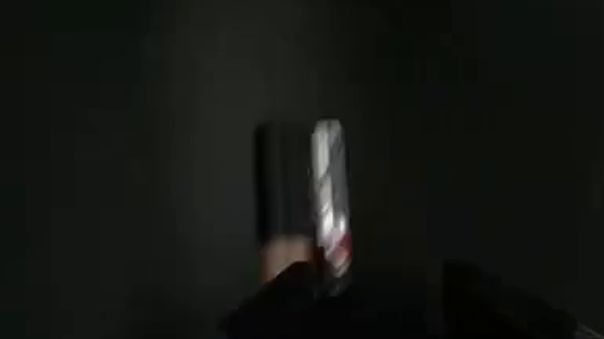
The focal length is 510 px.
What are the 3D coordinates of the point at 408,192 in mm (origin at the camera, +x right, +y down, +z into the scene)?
(30, 6, 141)

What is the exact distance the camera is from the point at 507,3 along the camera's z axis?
0.156 meters

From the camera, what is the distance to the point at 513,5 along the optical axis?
0.156 m

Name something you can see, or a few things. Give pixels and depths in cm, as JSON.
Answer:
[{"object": "battery", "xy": [327, 206], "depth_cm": 12.8}]

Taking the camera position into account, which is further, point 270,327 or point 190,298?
point 190,298

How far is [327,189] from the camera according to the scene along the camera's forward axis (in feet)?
0.425

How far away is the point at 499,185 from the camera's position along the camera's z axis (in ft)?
0.464

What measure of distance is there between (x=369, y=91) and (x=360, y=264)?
0.050 m

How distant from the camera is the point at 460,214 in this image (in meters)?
0.139

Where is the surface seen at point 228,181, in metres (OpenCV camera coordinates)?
(-0.020, 0.003, 0.142)

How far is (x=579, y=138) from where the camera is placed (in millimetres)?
145

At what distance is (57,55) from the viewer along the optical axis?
0.154 metres

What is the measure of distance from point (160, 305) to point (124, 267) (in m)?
0.014

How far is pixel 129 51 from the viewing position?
0.505 ft

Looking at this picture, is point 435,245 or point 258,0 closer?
point 435,245

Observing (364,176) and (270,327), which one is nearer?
(270,327)

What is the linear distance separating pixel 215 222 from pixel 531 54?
0.347 feet
